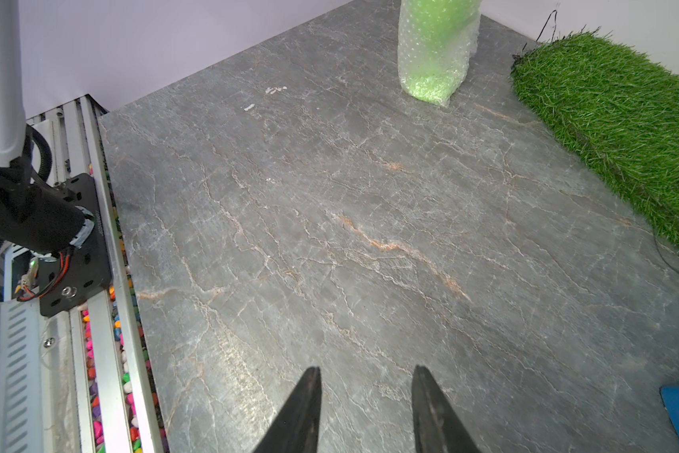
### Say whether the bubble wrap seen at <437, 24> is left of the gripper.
no

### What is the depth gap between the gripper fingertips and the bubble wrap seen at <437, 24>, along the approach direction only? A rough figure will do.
approx. 12 inches

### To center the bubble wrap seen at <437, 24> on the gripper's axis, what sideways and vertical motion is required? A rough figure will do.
3 inches to the right; 6 inches up

